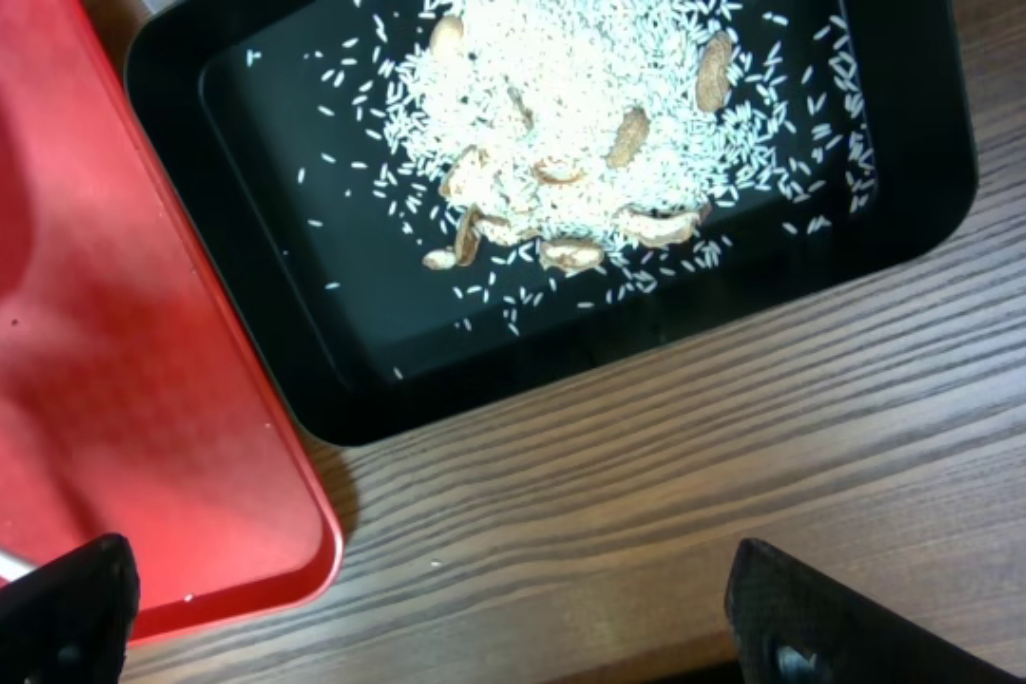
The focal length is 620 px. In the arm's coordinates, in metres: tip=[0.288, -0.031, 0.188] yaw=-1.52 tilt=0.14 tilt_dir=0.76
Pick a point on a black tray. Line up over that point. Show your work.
Black tray: pixel (236, 126)
Going straight down, the gripper lands at: (473, 281)
Gap right in the image ≈ -0.106 m
Gap up in the image ≈ 0.066 m
Image right, in the arm's axes = (cos(yaw), sin(yaw)) = (cos(-1.52), sin(-1.52)) = (0.051, -0.999)
Image up, in the arm's axes = (-sin(yaw), cos(yaw)) = (0.999, 0.051)
Move = gap right × image right + gap up × image up = -0.106 × (0.051, -0.999) + 0.066 × (0.999, 0.051) = (0.061, 0.109) m
Goal = tip + move = (0.288, -0.031) + (0.061, 0.109) = (0.349, 0.078) m
Distance to move = √(0.061² + 0.109²) = 0.125 m
Lined up before the move (within 0.02 m)? 0.125 ≥ 0.02, so no
